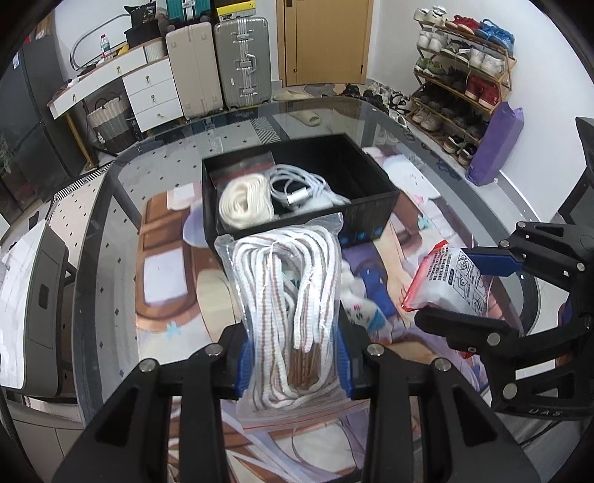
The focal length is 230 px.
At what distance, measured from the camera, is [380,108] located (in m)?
0.841

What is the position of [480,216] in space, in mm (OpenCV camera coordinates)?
(339, -56, 313)

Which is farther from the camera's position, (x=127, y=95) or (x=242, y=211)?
(x=127, y=95)

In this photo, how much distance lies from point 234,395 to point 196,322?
0.155m

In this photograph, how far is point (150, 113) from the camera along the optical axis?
3.713 ft

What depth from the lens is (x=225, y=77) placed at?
115.0cm

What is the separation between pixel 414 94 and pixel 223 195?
173.6 centimetres

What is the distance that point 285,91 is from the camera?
150.3 cm

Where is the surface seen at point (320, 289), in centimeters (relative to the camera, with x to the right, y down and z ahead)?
(1.1, 1.9, 10.2)

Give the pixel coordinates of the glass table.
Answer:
[111,260]

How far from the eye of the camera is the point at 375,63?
166.3cm

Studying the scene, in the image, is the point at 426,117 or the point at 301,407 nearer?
the point at 301,407

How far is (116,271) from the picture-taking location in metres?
0.711

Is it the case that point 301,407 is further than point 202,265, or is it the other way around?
point 202,265

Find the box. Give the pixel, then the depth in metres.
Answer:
[371, 216], 0.207 metres

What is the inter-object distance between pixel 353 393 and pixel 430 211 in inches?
11.53

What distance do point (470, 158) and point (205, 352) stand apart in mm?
1566

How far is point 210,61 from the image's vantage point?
1016 mm

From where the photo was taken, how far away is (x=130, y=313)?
626 millimetres
